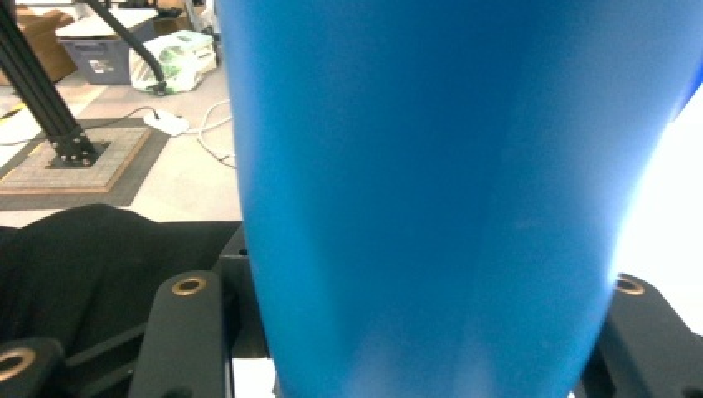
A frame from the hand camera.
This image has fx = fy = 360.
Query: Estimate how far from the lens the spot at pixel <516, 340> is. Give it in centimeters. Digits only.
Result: 5.5
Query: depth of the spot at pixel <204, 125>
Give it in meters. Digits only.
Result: 2.135
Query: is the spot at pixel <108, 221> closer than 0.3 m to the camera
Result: no
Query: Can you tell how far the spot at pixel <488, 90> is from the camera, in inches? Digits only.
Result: 1.5
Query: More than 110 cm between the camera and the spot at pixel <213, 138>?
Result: yes
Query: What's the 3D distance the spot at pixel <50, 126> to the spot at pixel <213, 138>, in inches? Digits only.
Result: 28.8
